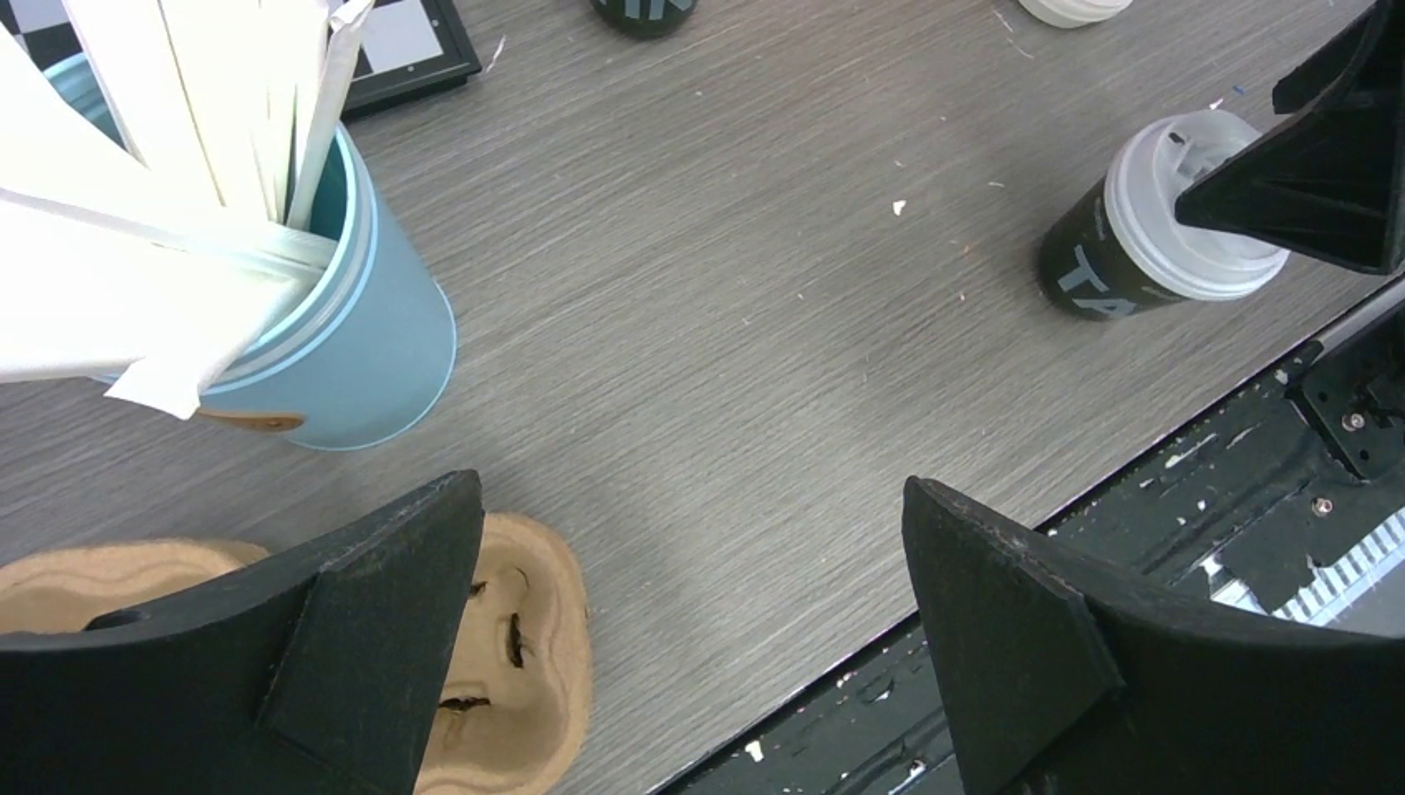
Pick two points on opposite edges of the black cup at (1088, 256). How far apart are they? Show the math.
Actual size ~ 6.2 cm
Endpoints: (1062, 217), (1128, 315)
Size in the image = sqrt((1128 - 1062)**2 + (315 - 217)**2) = 118 px
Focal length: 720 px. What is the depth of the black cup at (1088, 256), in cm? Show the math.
Distance = focal length * actual size / size in the image = 720 * 6.2 / 118 = 37.8 cm
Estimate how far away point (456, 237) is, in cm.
37.1
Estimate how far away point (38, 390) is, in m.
0.33
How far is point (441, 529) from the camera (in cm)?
12.5
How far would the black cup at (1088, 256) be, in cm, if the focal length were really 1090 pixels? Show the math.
Distance = focal length * actual size / size in the image = 1090 * 6.2 / 118 = 57.3 cm
